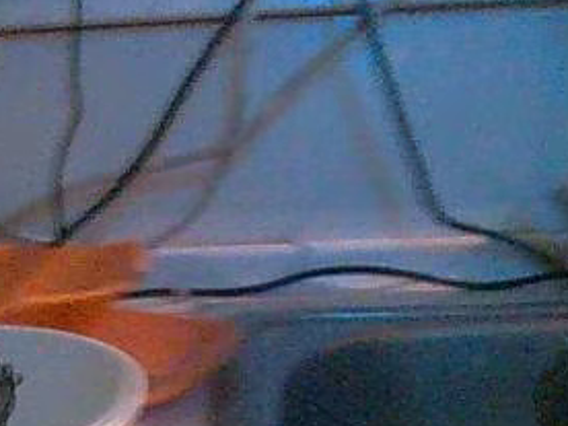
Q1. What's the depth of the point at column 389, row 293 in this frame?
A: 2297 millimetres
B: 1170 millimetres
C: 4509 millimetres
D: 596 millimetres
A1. D

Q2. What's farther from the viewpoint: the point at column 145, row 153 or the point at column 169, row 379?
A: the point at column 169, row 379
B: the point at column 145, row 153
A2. B

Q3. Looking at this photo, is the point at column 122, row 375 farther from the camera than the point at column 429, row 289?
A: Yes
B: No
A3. B

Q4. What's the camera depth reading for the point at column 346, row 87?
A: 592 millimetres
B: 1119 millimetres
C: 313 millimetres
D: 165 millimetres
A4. A

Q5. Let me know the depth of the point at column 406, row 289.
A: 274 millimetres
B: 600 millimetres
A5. B

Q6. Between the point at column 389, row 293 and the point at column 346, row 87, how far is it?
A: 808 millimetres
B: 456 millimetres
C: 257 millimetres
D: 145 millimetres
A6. D

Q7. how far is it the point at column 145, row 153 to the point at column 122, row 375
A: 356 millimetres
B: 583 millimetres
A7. A

